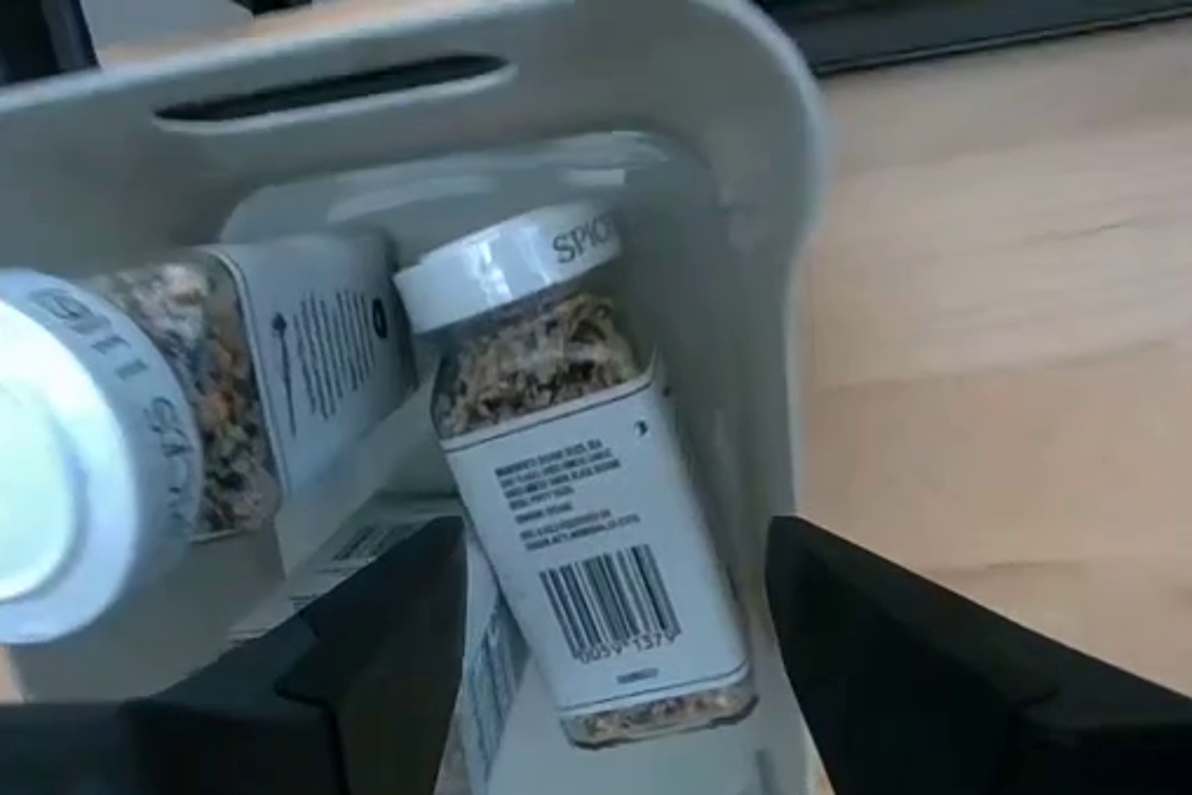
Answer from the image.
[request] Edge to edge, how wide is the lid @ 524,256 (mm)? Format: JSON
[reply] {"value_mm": 13}
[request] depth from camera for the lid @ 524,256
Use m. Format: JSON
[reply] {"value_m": 0.13}
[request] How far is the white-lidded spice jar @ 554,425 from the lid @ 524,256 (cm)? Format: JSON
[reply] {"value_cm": 3}
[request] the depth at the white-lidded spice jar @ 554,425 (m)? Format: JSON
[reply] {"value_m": 0.14}
